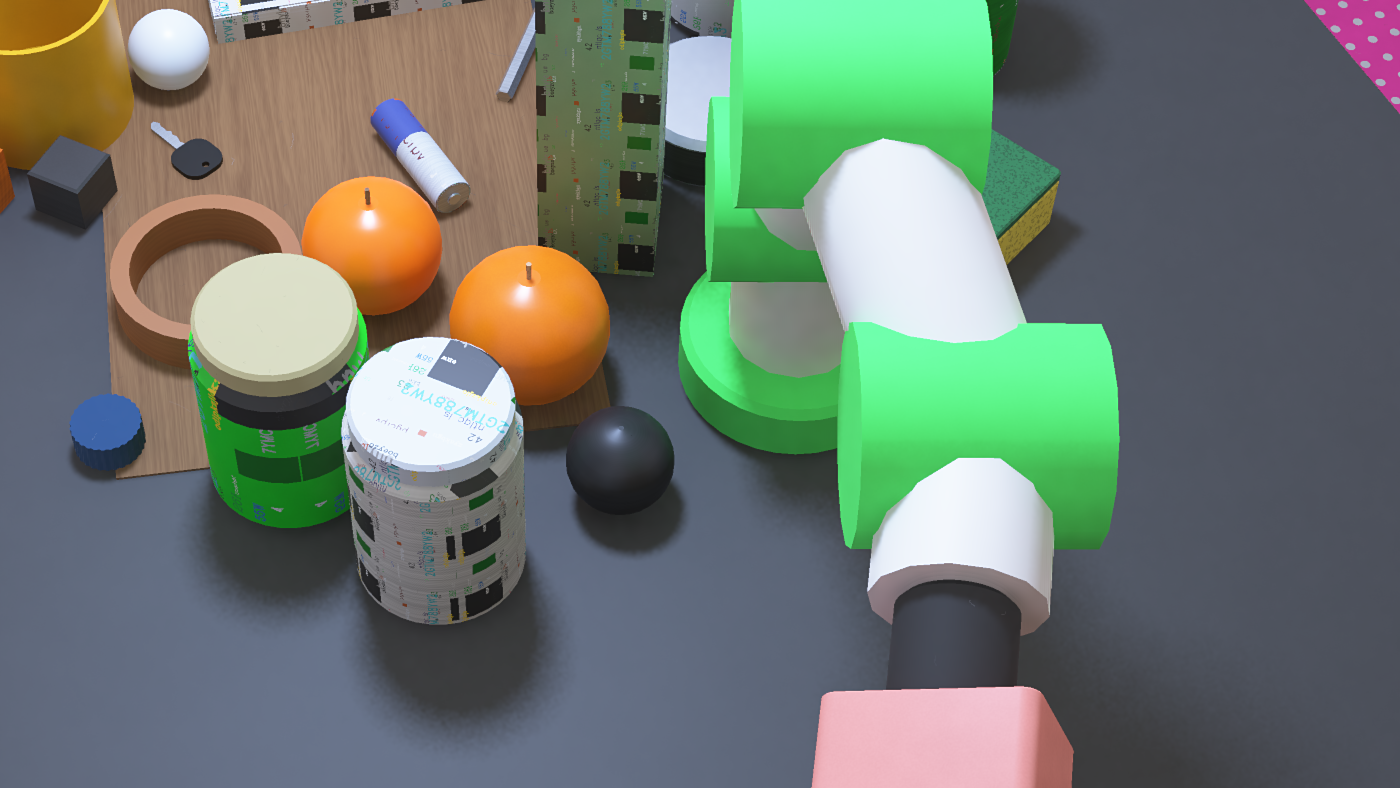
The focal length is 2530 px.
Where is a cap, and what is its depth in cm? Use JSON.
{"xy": [107, 432], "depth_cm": 120.5}
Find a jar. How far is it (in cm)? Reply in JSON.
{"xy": [435, 480], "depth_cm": 107.7}
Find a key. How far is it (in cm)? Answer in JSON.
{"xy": [191, 154], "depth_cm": 133.2}
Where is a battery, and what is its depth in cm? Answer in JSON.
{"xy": [420, 155], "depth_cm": 131.5}
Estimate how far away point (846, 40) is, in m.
0.935
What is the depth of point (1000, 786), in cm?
83.6
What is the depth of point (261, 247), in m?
1.296
